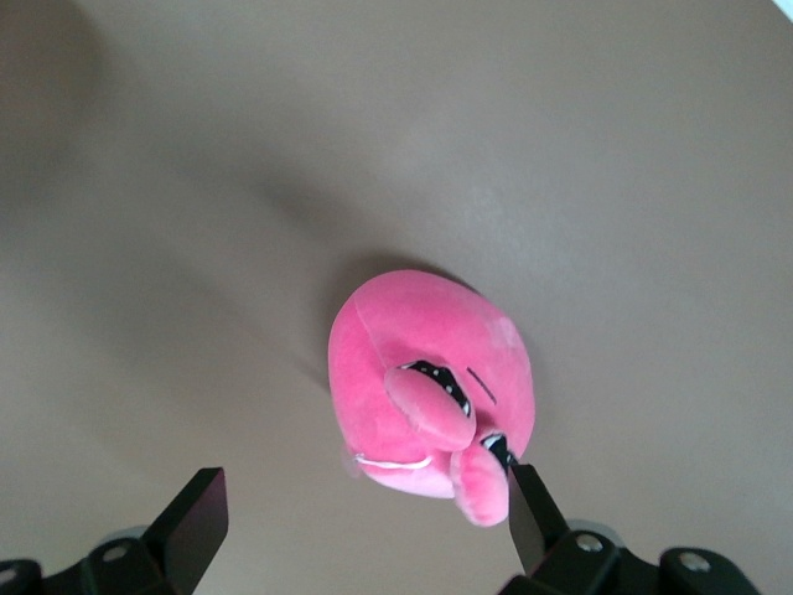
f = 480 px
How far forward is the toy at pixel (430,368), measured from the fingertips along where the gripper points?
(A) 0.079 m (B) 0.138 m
B

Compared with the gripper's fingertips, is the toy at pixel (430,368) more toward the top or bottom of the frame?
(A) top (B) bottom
A

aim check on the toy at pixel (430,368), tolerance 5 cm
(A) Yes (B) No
A

